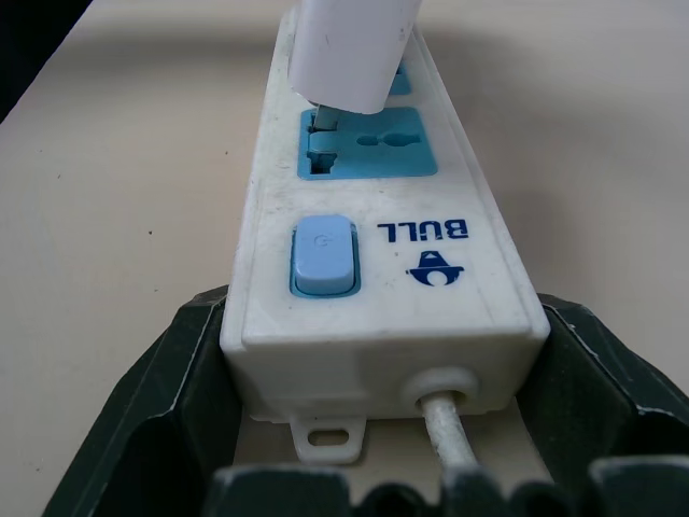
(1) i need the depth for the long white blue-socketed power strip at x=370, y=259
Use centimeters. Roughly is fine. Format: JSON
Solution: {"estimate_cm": 8}
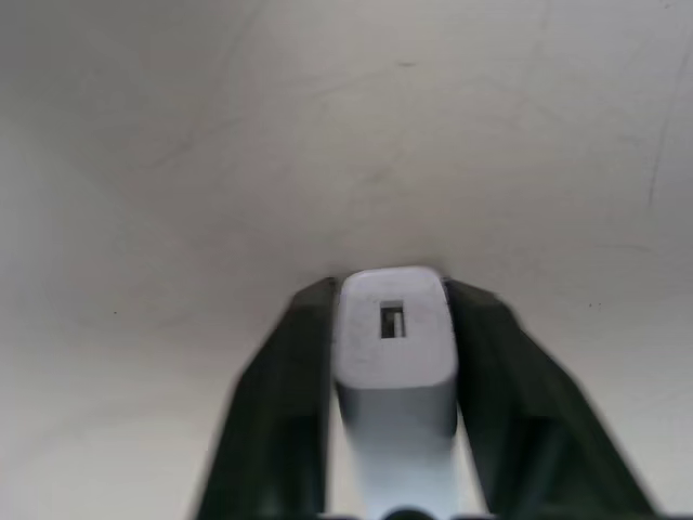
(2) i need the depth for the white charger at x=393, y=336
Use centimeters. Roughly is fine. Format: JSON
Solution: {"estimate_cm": 9}
